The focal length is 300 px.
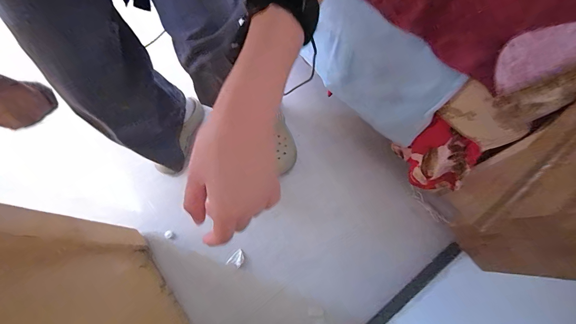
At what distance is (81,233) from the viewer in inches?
22.12

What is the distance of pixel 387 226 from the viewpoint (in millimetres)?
761

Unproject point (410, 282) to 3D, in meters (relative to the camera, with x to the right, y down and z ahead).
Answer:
(0.289, 0.283, 0.709)

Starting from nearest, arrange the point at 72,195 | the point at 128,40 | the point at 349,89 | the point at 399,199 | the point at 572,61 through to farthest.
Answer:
the point at 572,61, the point at 128,40, the point at 349,89, the point at 399,199, the point at 72,195

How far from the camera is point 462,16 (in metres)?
0.426

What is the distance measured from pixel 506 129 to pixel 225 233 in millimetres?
438

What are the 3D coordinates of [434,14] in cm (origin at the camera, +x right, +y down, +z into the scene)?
(21.5, -21.8, 44.4)

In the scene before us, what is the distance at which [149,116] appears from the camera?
1.841 ft

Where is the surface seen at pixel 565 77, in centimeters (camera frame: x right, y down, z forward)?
(32.6, -10.0, 35.5)

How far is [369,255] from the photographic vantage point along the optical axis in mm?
755

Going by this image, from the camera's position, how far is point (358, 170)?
80.3 cm

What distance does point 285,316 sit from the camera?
769 mm

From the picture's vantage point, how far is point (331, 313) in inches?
28.35

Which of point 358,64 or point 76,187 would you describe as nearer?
point 358,64

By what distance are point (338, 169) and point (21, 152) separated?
1436 mm

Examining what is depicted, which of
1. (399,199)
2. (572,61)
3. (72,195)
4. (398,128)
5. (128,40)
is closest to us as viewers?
(572,61)

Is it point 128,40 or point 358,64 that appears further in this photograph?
point 358,64

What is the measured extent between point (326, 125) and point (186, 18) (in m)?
0.480

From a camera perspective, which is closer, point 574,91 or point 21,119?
point 574,91

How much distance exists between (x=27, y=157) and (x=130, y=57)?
1.275 meters

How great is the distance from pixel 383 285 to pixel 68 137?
1612mm

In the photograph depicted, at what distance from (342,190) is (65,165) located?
4.617ft

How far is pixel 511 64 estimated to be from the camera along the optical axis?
0.377 meters
